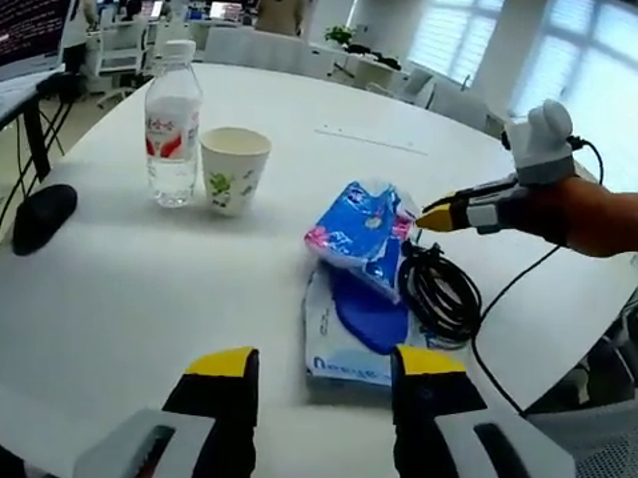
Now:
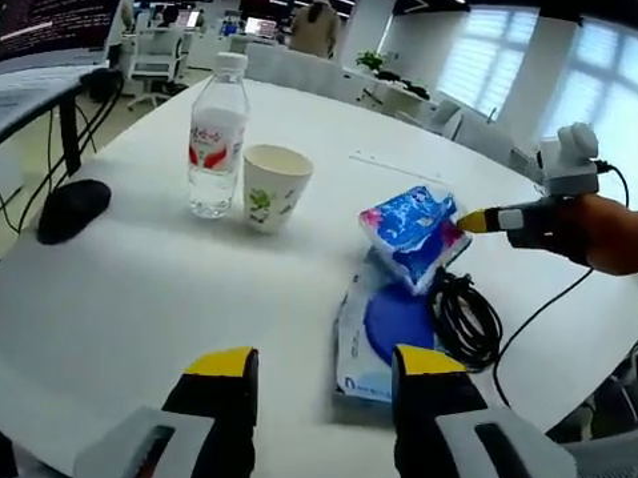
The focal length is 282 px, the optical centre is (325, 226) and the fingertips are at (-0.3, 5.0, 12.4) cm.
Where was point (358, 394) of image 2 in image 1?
[329, 374]
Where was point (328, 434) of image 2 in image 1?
[302, 416]
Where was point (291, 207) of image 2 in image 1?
[252, 187]
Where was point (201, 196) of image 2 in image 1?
[163, 186]
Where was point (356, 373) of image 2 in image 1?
[326, 352]
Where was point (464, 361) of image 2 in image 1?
[444, 336]
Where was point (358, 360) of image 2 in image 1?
[328, 338]
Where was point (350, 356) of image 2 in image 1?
[319, 334]
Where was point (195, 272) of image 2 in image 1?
[162, 263]
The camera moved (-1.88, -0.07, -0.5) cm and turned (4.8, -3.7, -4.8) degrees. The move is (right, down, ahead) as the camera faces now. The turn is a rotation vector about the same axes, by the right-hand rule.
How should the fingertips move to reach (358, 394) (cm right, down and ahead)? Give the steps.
In image 1: (329, 374)
Lens distortion: too large to triangulate
Depth by eye ≈ 16.5 cm
Right of the camera ≈ 2.3 cm
Down from the camera ≈ 11.4 cm
Offset = (right, down, depth) - fingertips = (2.3, 11.4, 16.5) - (-0.3, 5.0, 12.4) = (2.6, 6.4, 4.1) cm
Is that point where the fingertips would close? no
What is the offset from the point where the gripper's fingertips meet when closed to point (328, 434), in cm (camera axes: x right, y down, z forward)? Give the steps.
In image 1: (302, 416)
Lens distortion: too large to triangulate
Depth by eye ≈ 15.6 cm
Right of the camera ≈ 0.2 cm
Down from the camera ≈ 14.4 cm
Offset = (right, down, depth) - fingertips = (0.2, 14.4, 15.6) - (-0.3, 5.0, 12.4) = (0.5, 9.4, 3.2) cm
Is that point where the fingertips would close? no
